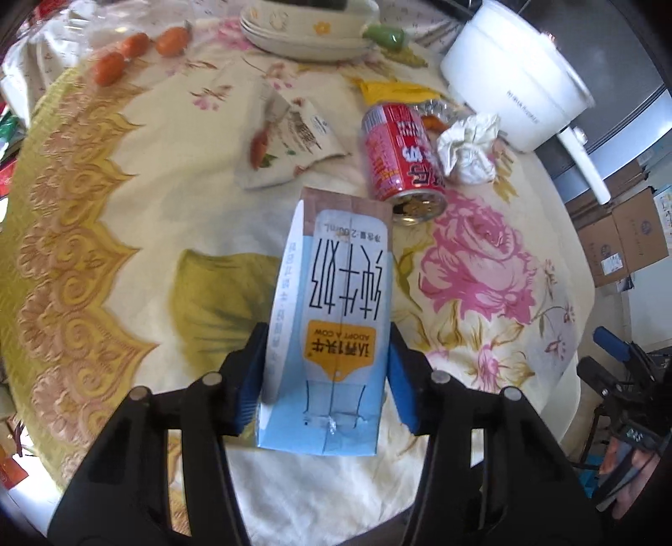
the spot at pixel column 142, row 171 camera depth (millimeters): 142
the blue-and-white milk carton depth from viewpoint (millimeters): 100
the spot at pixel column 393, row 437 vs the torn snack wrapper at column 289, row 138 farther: torn snack wrapper at column 289, row 138
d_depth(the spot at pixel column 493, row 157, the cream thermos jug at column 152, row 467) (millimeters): No cream thermos jug in this image.
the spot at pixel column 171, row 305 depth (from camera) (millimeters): 128
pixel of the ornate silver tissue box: Not in this picture.
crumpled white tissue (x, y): column 468, row 147
